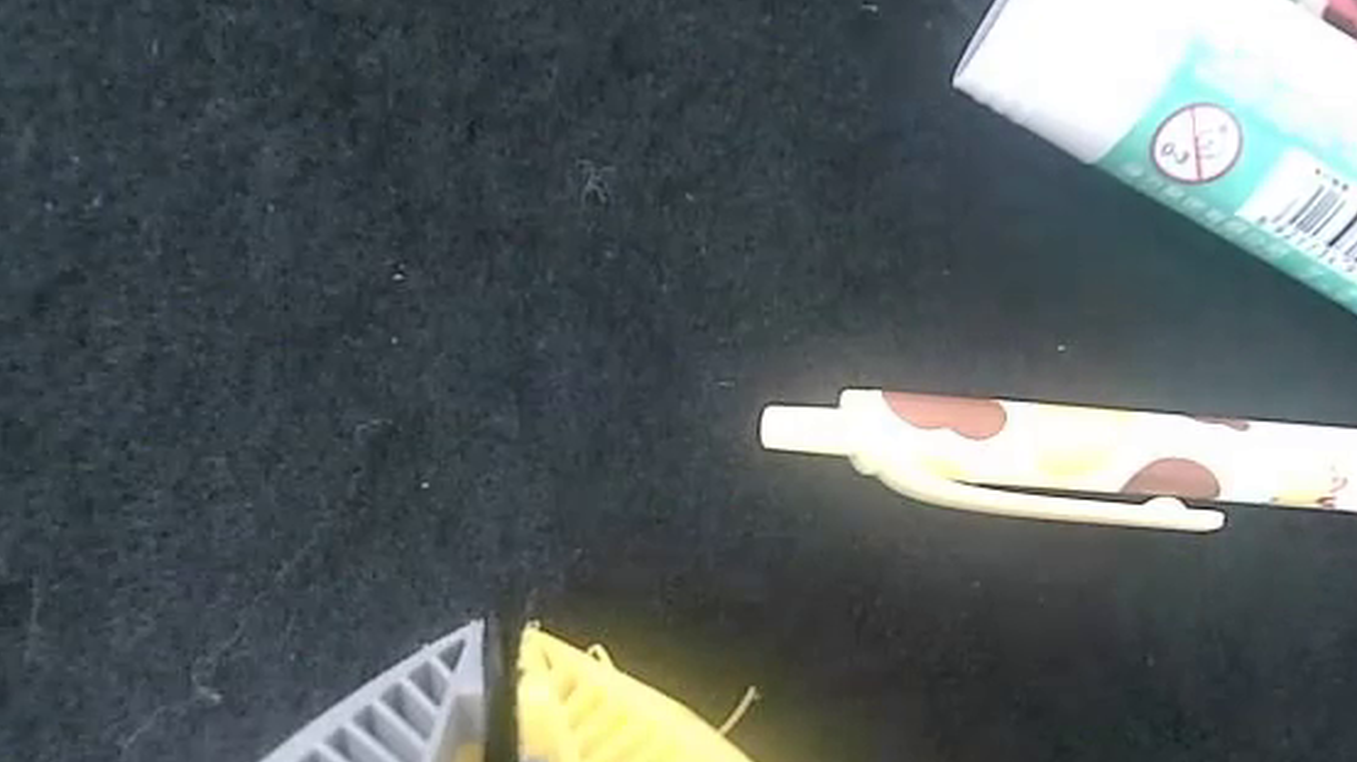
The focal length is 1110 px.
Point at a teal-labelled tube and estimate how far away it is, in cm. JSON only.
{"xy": [1235, 109], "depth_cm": 13.6}
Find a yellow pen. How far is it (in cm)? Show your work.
Position in the image: (1088, 456)
Endpoints: (1090, 522), (1099, 407)
Size in the image = √((1099 - 1090)² + (522 - 407)²) = 115 px
Real size ≈ 1.5 cm
Distance = focal length × real size / size in the image = 1110 × 1.5 / 115 = 14.5 cm
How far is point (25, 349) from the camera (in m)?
0.146
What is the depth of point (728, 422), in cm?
14.7
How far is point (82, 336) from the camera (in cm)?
14.6
